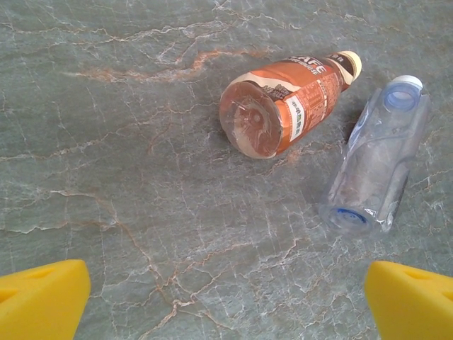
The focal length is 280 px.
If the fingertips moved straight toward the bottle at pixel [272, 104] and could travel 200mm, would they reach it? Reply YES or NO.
YES

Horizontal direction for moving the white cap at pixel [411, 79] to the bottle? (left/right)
left

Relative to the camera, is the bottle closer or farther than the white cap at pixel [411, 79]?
closer

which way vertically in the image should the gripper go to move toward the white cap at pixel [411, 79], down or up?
up

